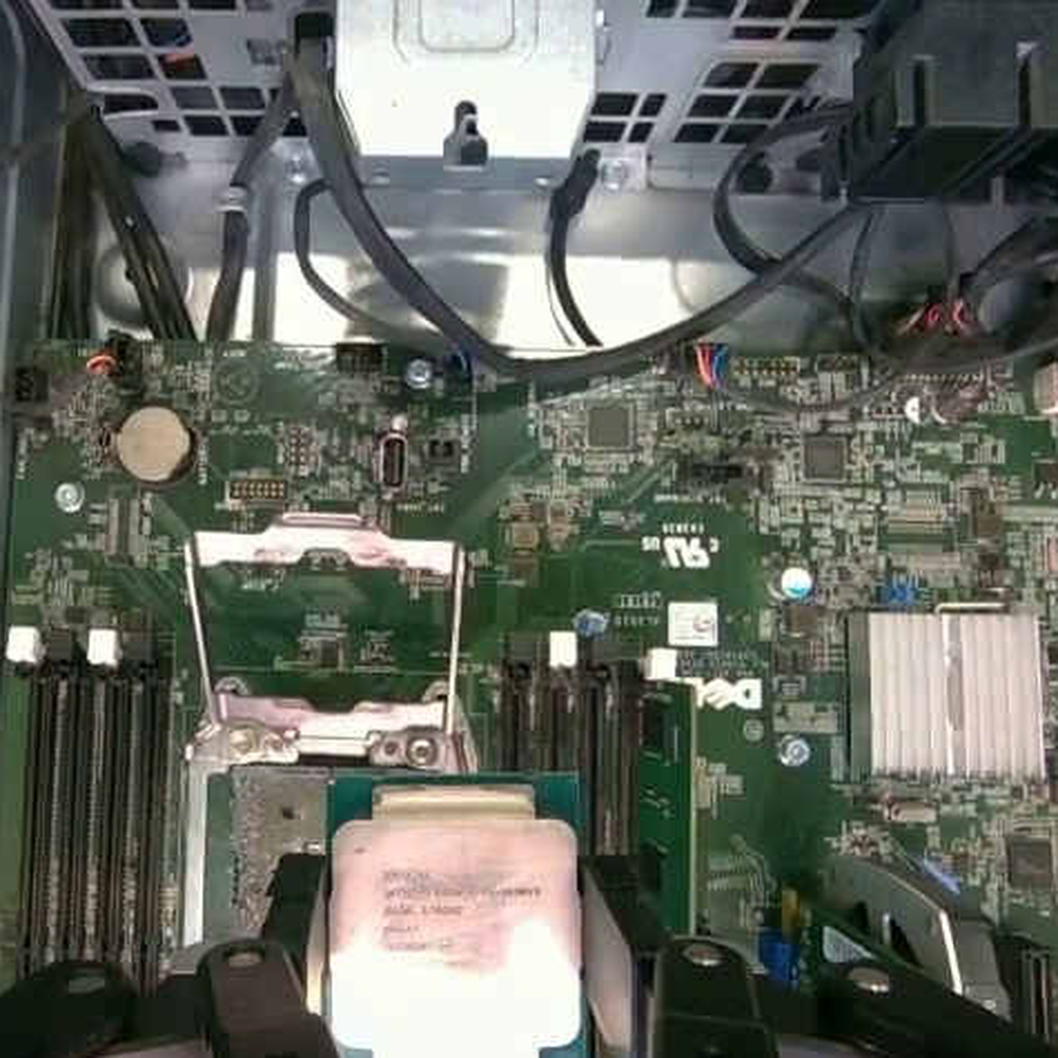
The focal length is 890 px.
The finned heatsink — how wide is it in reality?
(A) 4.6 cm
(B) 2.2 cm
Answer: A
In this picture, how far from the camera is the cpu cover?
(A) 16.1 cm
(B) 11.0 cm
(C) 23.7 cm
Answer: C
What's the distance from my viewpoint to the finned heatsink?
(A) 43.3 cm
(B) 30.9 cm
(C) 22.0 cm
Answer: C
